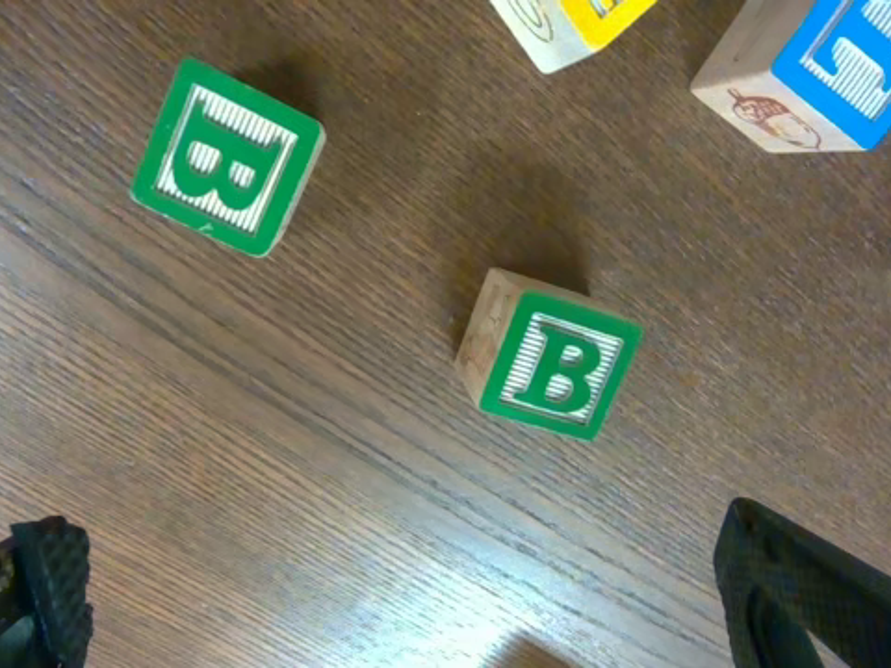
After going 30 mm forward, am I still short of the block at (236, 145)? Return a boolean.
True
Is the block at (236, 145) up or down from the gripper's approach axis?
Up
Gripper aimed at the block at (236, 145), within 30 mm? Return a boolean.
False
